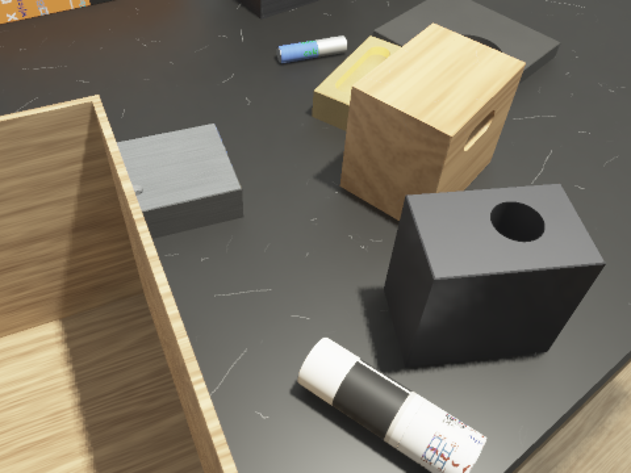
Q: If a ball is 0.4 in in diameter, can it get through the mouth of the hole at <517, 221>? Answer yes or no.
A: yes
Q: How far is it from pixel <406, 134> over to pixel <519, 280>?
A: 3.4 in
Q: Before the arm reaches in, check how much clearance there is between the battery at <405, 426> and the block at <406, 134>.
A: 3.3 in
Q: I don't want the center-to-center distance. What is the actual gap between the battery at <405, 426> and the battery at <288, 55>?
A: 8.0 in
